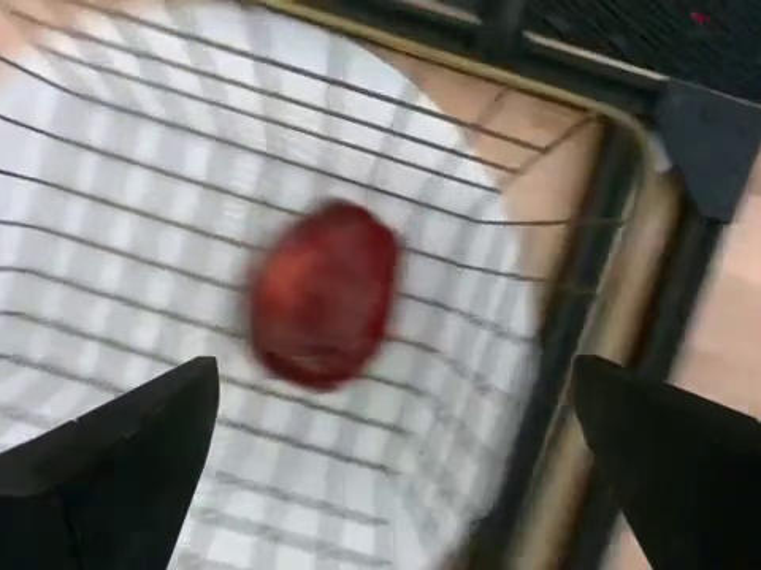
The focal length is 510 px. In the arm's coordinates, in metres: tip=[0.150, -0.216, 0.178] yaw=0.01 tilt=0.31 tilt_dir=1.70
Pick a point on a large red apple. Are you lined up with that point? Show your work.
Large red apple: pixel (322, 285)
Spot straight below the gripper: (378, 316)
Gap right in the picture ≈ -0.023 m
Gap up in the picture ≈ 0.013 m
Picture right, in the arm's axes = (cos(yaw), sin(yaw)) = (cos(0.01), sin(0.01)) = (1.000, 0.010)
Picture up, in the arm's axes = (-sin(yaw), cos(yaw)) = (-0.010, 1.000)
Move = gap right × picture right + gap up × picture up = -0.023 × (1.000, 0.010) + 0.013 × (-0.010, 1.000) = (-0.023, 0.013) m
Goal = tip + move = (0.150, -0.216) + (-0.023, 0.013) = (0.127, -0.203) m
Distance to move = √((-0.023)² + 0.013²) = 0.026 m
Lined up (within 0.02 m)? 0.026 ≥ 0.02, so no
